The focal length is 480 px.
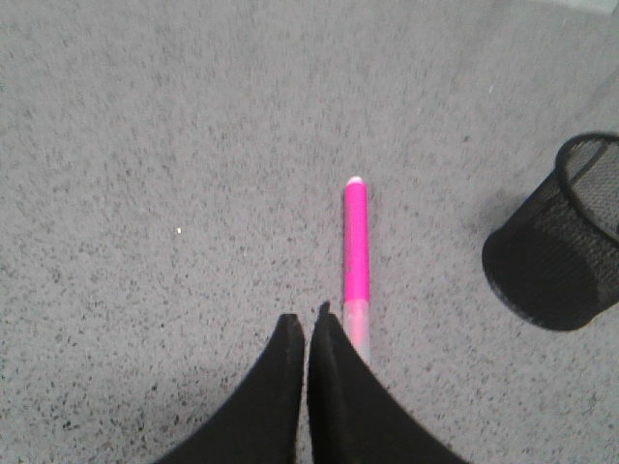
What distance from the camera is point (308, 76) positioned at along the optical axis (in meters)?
0.413

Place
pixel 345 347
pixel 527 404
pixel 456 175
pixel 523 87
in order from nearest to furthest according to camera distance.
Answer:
pixel 345 347
pixel 527 404
pixel 456 175
pixel 523 87

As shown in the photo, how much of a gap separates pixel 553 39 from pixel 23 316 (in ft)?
1.830

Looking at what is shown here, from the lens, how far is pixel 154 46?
0.398 m

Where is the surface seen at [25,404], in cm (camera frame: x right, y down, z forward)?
(-13.6, 9.2, 23.0)

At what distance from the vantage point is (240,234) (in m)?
0.307

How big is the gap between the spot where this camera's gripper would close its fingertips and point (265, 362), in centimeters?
2.9

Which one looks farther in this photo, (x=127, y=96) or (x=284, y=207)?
(x=127, y=96)

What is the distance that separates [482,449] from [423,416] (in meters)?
0.034

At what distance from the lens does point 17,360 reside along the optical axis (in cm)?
24.1

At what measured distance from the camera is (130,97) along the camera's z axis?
1.178 ft

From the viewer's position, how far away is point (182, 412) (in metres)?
0.240

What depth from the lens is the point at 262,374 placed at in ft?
0.276

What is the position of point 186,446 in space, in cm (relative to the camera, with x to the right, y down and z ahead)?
(-1.6, 3.1, 6.3)

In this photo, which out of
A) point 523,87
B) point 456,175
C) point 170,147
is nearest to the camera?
point 170,147

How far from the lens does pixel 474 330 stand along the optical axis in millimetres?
297

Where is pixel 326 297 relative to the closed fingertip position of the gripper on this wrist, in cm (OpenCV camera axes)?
(1.0, 1.9, 17.6)

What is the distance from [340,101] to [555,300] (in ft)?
0.727

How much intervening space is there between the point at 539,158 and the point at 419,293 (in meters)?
0.185

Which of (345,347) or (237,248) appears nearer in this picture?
(345,347)

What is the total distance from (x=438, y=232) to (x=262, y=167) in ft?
0.438

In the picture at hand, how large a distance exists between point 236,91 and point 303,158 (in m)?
0.084

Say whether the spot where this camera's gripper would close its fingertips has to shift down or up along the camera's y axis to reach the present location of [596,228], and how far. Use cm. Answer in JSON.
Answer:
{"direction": "up", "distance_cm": 2.5}

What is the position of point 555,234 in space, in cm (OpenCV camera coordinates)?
(13.7, 1.2, 26.8)

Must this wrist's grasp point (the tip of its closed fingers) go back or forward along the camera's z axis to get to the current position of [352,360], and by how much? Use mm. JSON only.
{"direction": "back", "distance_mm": 26}

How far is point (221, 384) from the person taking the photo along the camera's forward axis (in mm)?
251
